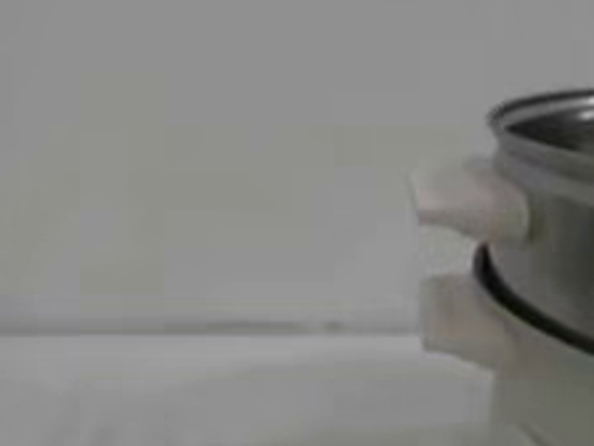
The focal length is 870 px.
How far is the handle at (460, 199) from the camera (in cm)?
36.1
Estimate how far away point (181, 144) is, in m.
0.690
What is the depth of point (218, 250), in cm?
71.7
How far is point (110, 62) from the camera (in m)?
0.672
